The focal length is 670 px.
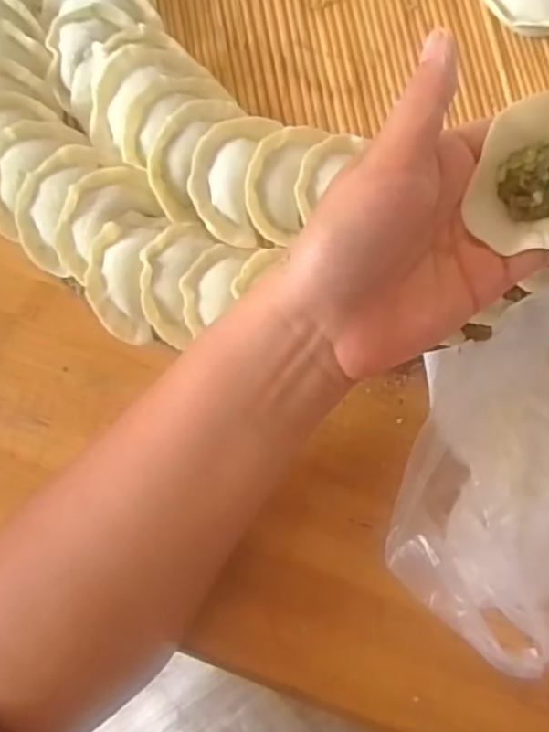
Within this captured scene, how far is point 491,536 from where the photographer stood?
29.8 cm

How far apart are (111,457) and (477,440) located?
0.16 m

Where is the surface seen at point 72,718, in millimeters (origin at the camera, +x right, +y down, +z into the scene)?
(-84, 147, 272)

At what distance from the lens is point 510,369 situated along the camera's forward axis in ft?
1.01

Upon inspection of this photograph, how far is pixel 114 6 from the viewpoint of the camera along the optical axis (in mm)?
363

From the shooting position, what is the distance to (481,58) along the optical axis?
374 millimetres

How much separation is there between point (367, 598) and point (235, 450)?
4.37 inches

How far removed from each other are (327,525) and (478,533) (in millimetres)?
70

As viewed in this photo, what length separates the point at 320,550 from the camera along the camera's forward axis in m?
0.31

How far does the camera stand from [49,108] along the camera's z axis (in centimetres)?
36.3

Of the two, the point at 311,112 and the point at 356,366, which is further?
the point at 311,112

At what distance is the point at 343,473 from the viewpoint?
32.2 cm

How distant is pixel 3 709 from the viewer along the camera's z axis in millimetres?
252

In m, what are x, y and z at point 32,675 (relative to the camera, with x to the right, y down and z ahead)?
(-0.093, 0.119, 0.253)

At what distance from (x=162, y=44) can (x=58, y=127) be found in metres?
0.07

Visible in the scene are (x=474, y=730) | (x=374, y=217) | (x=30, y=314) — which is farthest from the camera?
(x=30, y=314)

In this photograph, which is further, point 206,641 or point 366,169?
point 206,641

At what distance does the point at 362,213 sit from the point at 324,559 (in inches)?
6.57

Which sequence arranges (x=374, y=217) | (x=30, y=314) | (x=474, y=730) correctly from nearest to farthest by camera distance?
(x=374, y=217) < (x=474, y=730) < (x=30, y=314)

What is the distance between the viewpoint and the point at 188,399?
251mm

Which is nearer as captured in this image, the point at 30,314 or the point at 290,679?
the point at 290,679

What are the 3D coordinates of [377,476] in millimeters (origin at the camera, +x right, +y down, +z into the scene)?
(50, 54, 320)

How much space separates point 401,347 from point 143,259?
0.14 m
